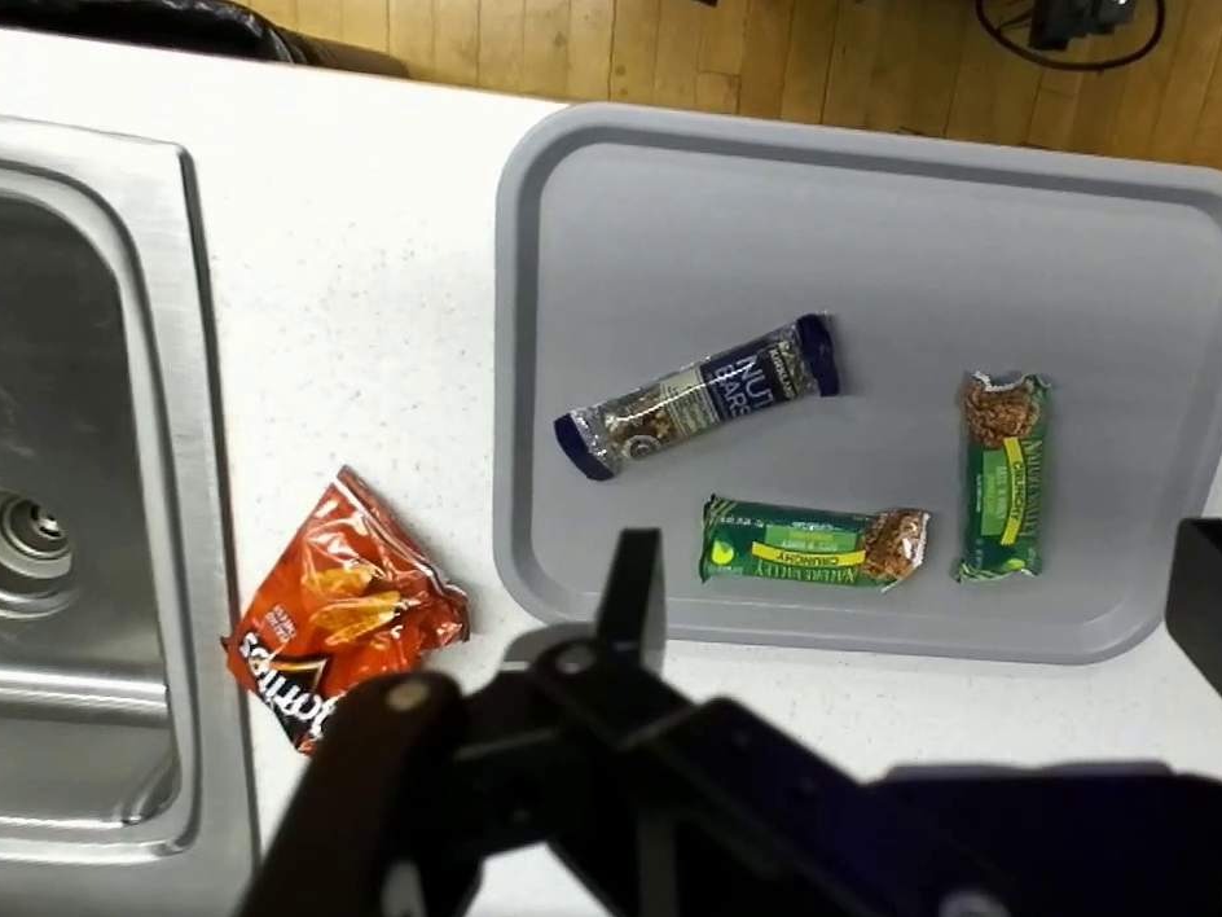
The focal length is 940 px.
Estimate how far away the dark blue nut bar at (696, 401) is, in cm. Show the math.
True size ≈ 16.2 cm
Edge pixels: (564, 451), (834, 350)
Size in the image = √((834 − 564)² + (451 − 350)²) = 288 px
Depth = focal length × true size / size in the image = 940 × 16.2 / 288 = 52.9 cm
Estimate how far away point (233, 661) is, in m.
0.554
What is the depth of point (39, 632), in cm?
71.6
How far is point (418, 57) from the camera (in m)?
1.279
